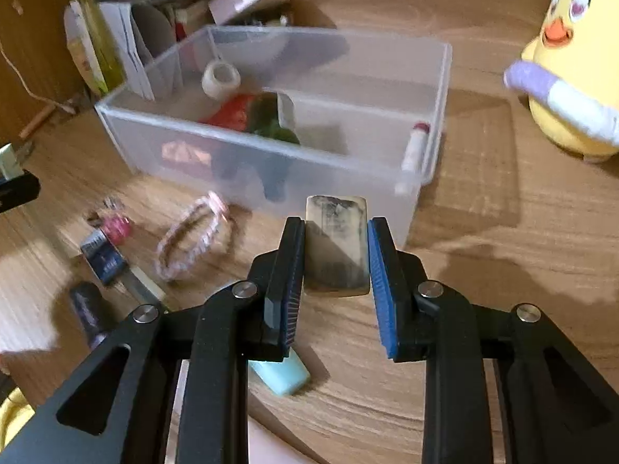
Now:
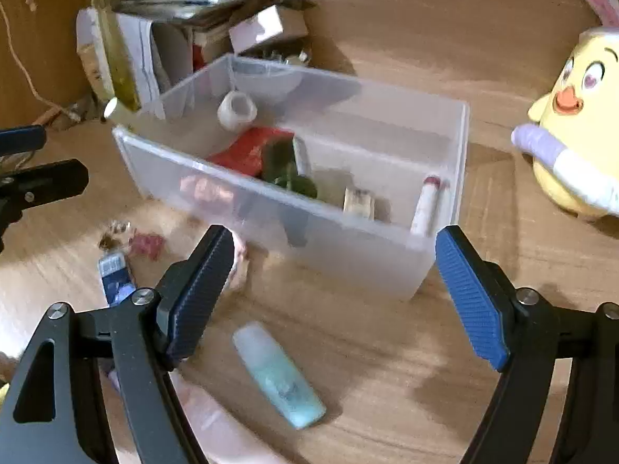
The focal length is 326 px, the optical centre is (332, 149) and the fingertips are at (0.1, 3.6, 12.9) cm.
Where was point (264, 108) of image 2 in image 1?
[249, 76]
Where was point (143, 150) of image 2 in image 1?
[125, 120]
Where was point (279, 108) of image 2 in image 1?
[265, 75]
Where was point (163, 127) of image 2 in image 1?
[147, 101]
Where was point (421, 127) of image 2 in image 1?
[407, 77]
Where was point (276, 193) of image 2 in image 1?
[257, 143]
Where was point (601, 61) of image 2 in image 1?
out of view
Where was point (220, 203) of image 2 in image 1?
[200, 166]
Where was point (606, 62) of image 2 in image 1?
out of view
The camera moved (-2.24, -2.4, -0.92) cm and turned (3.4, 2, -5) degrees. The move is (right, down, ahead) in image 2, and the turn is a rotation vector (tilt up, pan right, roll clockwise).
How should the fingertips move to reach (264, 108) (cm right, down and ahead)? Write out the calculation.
Same point in image 1: (249, 76)
Lens distortion: too large to triangulate
Estimated depth ~ 35.6 cm
Right of the camera = (x - centre x) * depth / focal length = (264 - 332) * 35.6 / 326 = -7.4 cm
Down from the camera = (y - centre y) * depth / focal length = (108 - 149) * 35.6 / 326 = -4.5 cm
From the fingertips = (right, down, depth) - fingertips = (-7.4, -4.5, 35.6) - (0.1, 3.6, 12.9) = (-7.5, -8.1, 22.7) cm
Is that point where the fingertips would close? no
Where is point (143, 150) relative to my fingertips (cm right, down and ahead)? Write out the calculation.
Same point in image 1: (125, 120)
Lens distortion: too large to triangulate
Estimated depth ~ 21.5 cm
Right of the camera ~ -14.2 cm
Down from the camera ~ 0.1 cm
From the fingertips = (right, down, depth) - fingertips = (-14.2, 0.1, 21.5) - (0.1, 3.6, 12.9) = (-14.3, -3.5, 8.6) cm
Is that point where the fingertips would close? no
